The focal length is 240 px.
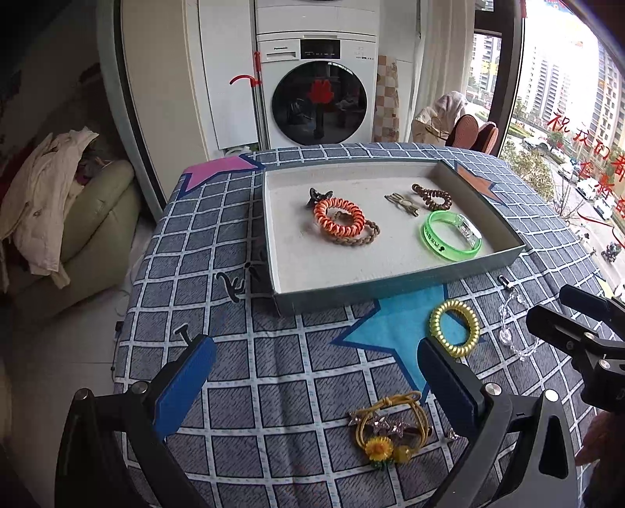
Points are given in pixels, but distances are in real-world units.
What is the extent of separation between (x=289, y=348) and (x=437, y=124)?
109.7 centimetres

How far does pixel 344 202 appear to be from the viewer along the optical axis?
0.265 meters

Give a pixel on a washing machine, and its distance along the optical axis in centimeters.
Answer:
(318, 90), 95.5 centimeters

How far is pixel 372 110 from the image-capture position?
3.592ft

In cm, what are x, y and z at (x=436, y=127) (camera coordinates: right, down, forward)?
(53.3, -61.5, 83.1)

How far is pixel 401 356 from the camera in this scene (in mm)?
175

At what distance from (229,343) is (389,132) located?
4.820 feet

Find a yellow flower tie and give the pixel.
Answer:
(379,448)

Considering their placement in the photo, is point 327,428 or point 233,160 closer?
point 327,428

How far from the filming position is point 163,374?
0.069 m

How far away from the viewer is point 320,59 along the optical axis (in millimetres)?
830

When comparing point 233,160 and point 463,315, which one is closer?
point 463,315

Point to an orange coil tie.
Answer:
(321, 219)

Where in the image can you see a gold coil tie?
(436, 324)

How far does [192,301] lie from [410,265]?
8.67 inches

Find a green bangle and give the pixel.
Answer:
(428,235)

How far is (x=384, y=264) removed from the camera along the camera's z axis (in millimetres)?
233

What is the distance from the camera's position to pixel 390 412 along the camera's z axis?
146mm

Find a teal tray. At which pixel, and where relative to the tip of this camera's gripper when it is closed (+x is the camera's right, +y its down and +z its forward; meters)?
[391,289], offset (0.065, -0.016, 0.068)

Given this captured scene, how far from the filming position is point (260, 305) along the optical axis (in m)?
0.206

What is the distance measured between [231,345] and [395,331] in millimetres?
137

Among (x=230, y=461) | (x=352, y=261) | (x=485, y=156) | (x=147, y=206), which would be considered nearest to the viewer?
(x=230, y=461)

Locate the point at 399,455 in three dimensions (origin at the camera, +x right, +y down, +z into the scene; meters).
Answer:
(0.056, 0.125, 0.117)
